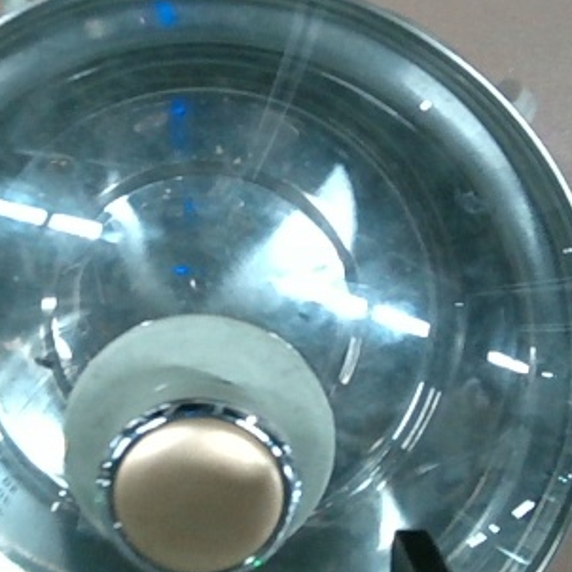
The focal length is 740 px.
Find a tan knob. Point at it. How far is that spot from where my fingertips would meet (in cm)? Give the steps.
Where the fingertips would meet: at (175, 567), depth ~ 16.4 cm
Tan knob: at (194, 487), depth ~ 15.1 cm
Forward = object depth - fingertip depth = 15.1 - 16.4 = -1.3 cm
Right of the fingertips ~ 0.5 cm
Down from the fingertips ~ -2.2 cm
Straight-line distance = sqrt(forward**2 + right**2 + down**2) = sqrt((-1.3)**2 + 0.5**2 + (-2.2)**2) = 2.6 cm
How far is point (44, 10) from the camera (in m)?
0.193
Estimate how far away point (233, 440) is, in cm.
15.2
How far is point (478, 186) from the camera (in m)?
0.219
